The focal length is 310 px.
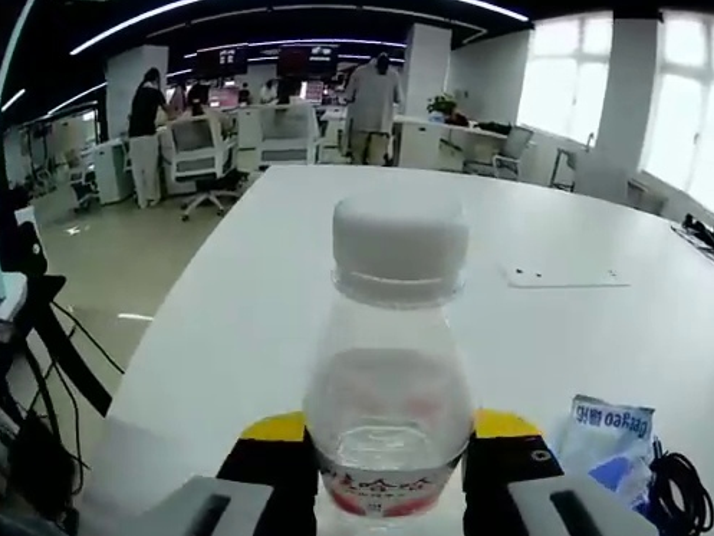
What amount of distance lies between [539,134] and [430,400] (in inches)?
158.65

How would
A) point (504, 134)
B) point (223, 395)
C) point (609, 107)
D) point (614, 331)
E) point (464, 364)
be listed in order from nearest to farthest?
1. point (223, 395)
2. point (464, 364)
3. point (614, 331)
4. point (609, 107)
5. point (504, 134)

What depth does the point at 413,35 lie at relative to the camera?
13.734ft

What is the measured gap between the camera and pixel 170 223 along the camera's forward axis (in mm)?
2293

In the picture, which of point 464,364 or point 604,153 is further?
point 604,153

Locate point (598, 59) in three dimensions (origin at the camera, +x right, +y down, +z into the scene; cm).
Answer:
(245.4, -228.6, 187.1)

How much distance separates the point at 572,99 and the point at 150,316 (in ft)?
13.992

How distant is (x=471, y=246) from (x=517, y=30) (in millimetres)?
4930

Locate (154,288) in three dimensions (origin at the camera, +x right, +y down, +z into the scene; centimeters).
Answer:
(-123.2, 10.7, 154.8)

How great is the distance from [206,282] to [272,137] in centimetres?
209.9

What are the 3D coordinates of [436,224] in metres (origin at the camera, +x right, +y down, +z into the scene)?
(0.016, -0.009, 0.060)

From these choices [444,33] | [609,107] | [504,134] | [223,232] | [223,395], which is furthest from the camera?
[444,33]

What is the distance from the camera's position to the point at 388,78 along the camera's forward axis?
216.4cm

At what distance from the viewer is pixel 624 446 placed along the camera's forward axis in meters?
0.147

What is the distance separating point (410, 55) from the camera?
4.408m

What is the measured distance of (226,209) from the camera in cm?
248.1

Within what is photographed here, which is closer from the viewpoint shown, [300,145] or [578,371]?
[578,371]

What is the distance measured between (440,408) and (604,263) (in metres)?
0.584

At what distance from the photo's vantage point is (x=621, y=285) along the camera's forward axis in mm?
386

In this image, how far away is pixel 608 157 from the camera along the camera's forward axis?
201.5 cm

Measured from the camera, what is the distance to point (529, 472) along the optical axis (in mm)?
58

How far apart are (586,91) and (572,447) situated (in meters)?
3.682

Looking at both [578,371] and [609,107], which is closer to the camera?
[578,371]
